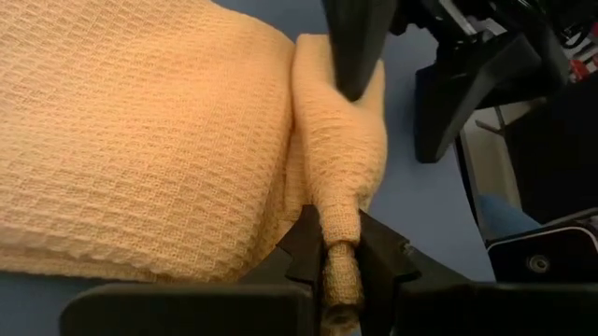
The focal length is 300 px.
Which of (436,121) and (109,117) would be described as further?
(436,121)

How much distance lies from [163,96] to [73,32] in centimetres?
3.2

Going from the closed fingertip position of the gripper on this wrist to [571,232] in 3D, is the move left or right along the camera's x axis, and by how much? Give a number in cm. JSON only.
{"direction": "right", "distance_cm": 10.5}

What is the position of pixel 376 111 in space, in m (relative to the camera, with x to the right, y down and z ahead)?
(0.028, -0.022, 0.114)

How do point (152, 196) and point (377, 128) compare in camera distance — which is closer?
point (152, 196)

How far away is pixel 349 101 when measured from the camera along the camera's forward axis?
0.11 m

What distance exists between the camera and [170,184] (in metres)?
0.09

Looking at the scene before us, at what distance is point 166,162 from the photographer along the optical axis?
0.09 meters

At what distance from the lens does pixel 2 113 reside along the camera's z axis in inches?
3.11

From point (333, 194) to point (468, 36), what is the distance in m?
0.13

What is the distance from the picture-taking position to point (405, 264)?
2.52 inches

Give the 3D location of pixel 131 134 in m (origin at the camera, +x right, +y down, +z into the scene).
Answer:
(-0.050, -0.011, 0.089)

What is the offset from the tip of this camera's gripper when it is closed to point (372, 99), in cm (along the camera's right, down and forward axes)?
(1.7, -4.7, 0.7)

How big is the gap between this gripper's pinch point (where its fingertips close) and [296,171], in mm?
22

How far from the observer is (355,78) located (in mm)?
111

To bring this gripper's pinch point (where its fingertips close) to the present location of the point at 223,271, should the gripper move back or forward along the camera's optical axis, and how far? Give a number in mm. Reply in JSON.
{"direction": "back", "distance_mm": 23}

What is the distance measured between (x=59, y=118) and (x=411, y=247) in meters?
0.10

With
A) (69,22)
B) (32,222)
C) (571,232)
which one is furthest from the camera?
(571,232)

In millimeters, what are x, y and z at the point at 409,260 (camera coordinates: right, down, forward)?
(23, 20, 65)

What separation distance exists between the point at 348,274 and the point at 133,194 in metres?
0.06

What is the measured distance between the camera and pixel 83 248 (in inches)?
2.92

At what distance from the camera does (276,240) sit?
10.3 centimetres

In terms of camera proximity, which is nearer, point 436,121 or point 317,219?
point 317,219

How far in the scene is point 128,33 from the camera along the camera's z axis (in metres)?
0.10

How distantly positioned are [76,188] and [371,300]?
0.08 metres

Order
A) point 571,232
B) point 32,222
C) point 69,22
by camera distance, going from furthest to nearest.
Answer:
point 571,232 > point 69,22 > point 32,222
